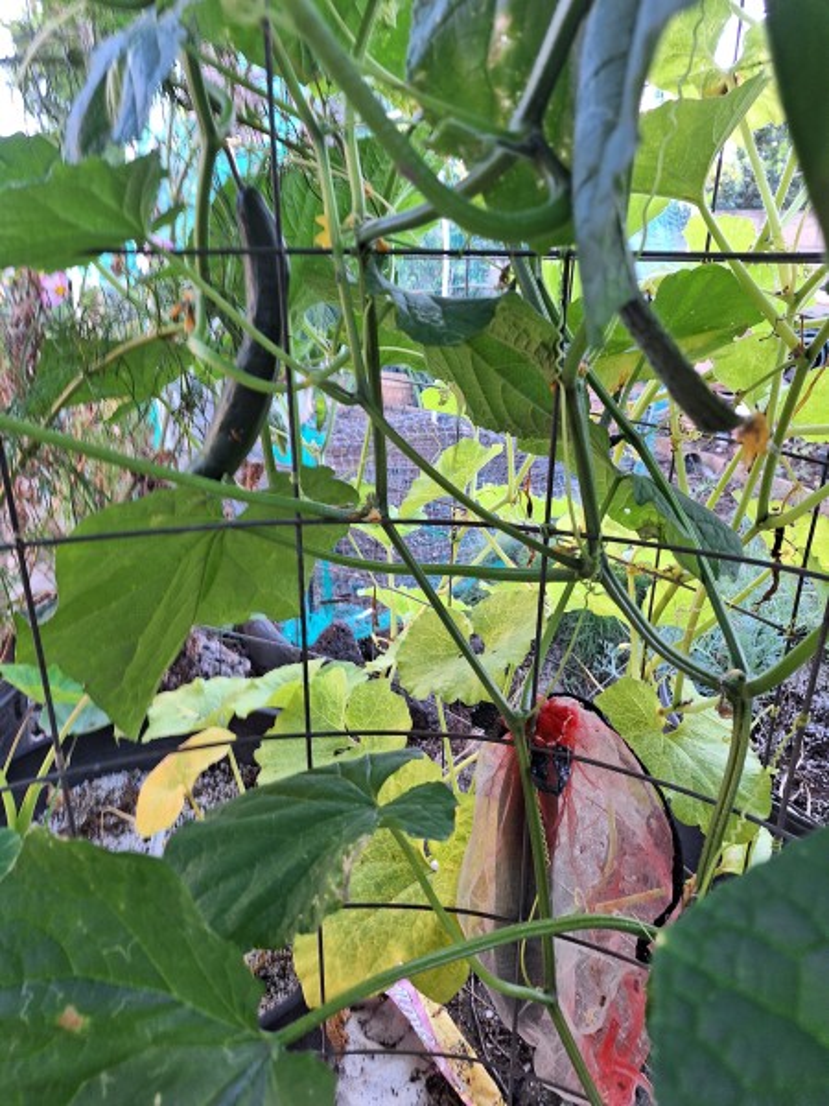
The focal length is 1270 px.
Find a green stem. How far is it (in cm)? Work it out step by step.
Pixel: (463, 955)
Opposite edges: (279, 1033), (651, 926)
Apparent size = sqrt((651 - 279)^2 + (1033 - 926)^2) = 387 px
True size ≈ 20.7 cm
Depth = focal length * true size / apparent size = 1270 * 20.7 / 387 = 67.9 cm
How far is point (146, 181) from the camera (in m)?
0.65
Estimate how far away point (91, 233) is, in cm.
68.3
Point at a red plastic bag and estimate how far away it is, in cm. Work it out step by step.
Pixel: (584, 878)
Opposite edges: (559, 697), (607, 1103)
Apparent size = sqrt((607 - 559)^2 + (1103 - 697)^2) = 409 px
True size ≈ 31.7 cm
Depth = focal length * true size / apparent size = 1270 * 31.7 / 409 = 98.4 cm
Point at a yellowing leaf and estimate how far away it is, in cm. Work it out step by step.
Pixel: (389, 926)
Opposite edges: (317, 1005), (439, 769)
Apparent size = sqrt((439 - 317)^2 + (1005 - 769)^2) = 266 px
True size ≈ 21.3 cm
Depth = focal length * true size / apparent size = 1270 * 21.3 / 266 = 101.7 cm
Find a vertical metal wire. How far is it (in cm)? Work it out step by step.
Pixel: (291, 435)
Opposite edges: (269, 0), (321, 996)
Apparent size = sqrt((321 - 269)^2 + (996 - 0)^2) = 997 px
True size ≈ 57.1 cm
Depth = focal length * true size / apparent size = 1270 * 57.1 / 997 = 72.7 cm
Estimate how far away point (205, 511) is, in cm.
82.5
